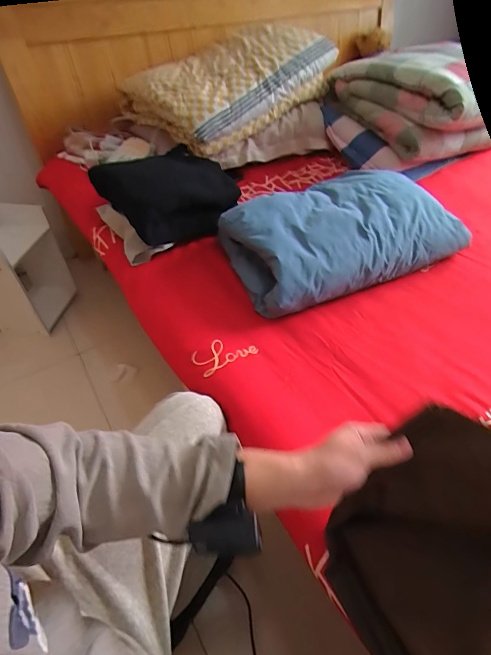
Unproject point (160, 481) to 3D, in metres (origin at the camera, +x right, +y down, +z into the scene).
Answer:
(-0.086, 0.157, 0.372)

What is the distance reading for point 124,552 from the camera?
487 millimetres

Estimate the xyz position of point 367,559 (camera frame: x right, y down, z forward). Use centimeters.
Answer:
(14.6, 27.7, 43.7)

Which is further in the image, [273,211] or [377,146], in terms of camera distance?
[377,146]

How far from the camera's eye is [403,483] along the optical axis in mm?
427

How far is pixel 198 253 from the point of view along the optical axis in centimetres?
95.9

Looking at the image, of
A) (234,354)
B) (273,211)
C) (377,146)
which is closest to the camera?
(234,354)

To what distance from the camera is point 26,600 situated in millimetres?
246

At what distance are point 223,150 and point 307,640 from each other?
1443 mm

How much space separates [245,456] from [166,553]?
0.791 ft

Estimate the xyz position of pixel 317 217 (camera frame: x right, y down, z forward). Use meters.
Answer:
(0.173, -0.265, 0.883)

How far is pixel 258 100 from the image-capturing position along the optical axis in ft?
4.34

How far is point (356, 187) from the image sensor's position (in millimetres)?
1027

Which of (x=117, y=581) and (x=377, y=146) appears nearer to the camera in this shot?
(x=117, y=581)

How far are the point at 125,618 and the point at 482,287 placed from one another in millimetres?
956

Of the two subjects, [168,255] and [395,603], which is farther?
[168,255]

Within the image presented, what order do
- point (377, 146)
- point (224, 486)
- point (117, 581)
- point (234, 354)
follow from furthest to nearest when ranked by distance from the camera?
point (377, 146) > point (234, 354) > point (117, 581) > point (224, 486)

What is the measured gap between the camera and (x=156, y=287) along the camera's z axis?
91.8 centimetres

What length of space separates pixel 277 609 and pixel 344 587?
59.1cm

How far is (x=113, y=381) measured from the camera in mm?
1258

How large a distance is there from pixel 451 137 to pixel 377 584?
145.2cm

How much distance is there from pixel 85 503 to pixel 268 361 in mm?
429

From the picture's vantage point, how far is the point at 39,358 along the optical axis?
1.38 metres
